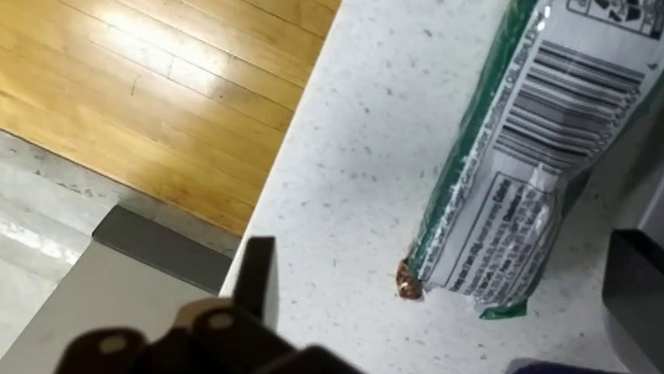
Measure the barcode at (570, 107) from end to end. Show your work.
Physical span ~ 3.0 cm
Endpoints: (544, 168), (593, 57)
Apparent span = sqrt((593 - 544)**2 + (168 - 57)**2) = 121 px
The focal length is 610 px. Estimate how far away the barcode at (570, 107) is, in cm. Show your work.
Distance = focal length * physical span / apparent span = 610 * 3.0 / 121 = 15.1 cm
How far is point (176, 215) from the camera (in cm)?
148.4
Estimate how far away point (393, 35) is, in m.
0.175
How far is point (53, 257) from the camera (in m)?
1.696
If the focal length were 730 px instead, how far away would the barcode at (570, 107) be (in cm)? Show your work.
Distance = focal length * physical span / apparent span = 730 * 3.0 / 121 = 18.1 cm
